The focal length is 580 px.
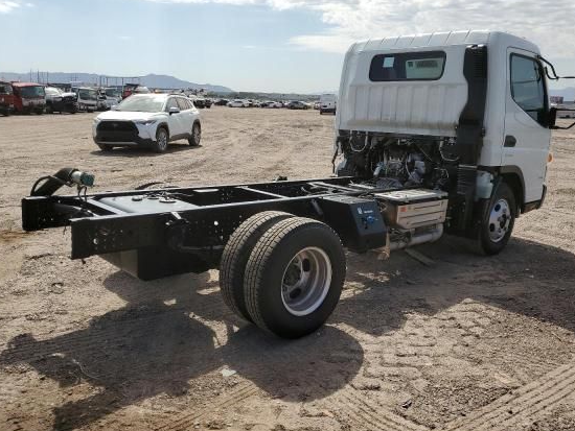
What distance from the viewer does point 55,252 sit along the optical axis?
6559 mm

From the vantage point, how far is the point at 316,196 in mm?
5458

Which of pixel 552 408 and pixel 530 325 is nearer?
pixel 552 408

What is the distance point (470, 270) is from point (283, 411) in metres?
3.79

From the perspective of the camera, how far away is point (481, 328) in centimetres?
485

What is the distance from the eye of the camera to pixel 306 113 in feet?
181

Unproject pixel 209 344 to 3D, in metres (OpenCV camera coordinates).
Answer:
(-0.58, 0.97, 4.36)

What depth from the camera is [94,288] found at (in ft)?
18.1

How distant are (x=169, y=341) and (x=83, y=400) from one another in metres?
0.96

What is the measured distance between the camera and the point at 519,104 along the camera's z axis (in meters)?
6.82

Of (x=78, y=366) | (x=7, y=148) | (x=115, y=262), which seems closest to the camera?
(x=78, y=366)

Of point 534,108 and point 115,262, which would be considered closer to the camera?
point 115,262

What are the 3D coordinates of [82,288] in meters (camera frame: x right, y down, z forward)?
(-1.92, 0.68, 5.49)

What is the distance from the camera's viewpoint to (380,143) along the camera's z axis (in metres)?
7.43

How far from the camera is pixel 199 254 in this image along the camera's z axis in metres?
4.58

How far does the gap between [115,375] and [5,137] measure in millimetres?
18306

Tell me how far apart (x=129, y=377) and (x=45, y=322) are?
1.25m

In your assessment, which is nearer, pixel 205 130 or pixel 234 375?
pixel 234 375

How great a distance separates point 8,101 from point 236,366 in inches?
1246

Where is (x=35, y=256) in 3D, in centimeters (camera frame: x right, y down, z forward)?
(-274, 44, 638)

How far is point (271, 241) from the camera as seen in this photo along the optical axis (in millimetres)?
4156

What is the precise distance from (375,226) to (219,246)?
150cm

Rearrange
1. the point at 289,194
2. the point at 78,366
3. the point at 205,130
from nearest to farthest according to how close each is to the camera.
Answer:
1. the point at 78,366
2. the point at 289,194
3. the point at 205,130
